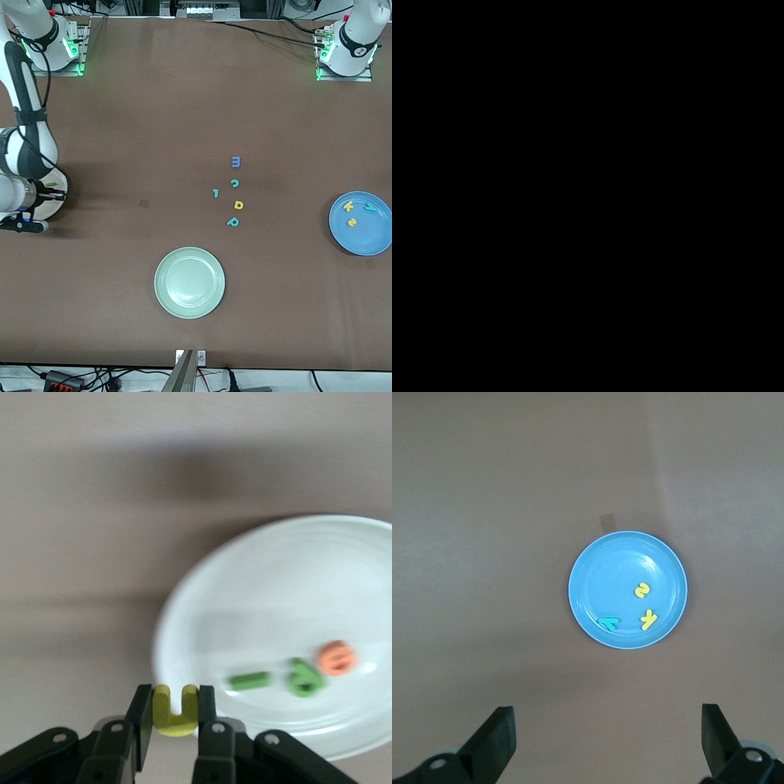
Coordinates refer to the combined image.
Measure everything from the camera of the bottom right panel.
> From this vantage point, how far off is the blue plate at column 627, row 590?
544 millimetres
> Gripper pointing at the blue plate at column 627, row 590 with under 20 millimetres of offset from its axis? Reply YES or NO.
NO
